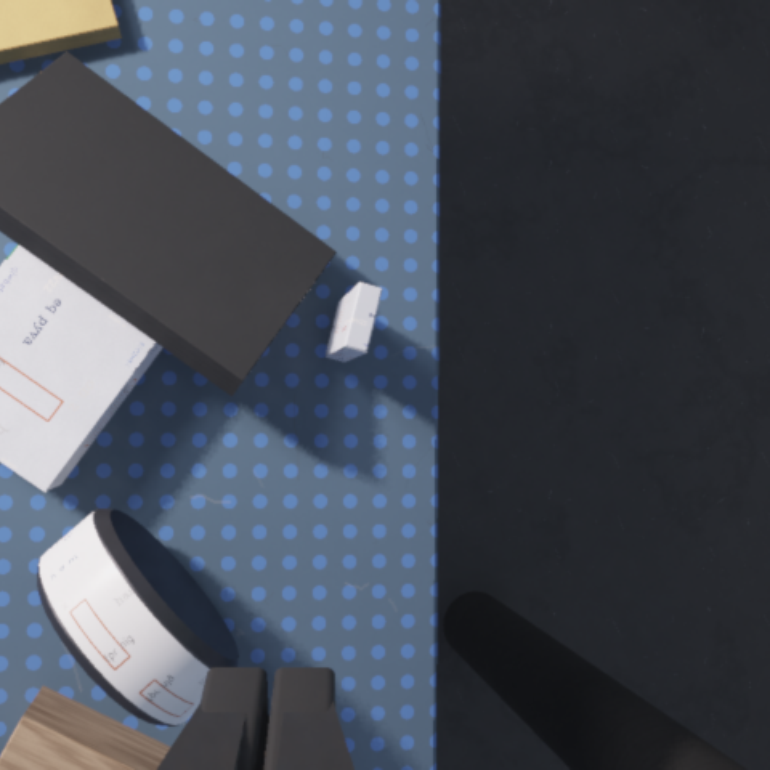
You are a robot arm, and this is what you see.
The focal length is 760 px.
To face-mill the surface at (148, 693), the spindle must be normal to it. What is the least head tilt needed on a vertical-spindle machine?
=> 25 deg
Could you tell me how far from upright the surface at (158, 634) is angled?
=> 85 deg
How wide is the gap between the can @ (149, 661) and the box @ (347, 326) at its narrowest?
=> 111 millimetres
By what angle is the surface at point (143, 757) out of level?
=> 90 deg
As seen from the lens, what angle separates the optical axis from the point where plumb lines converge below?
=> 12 deg
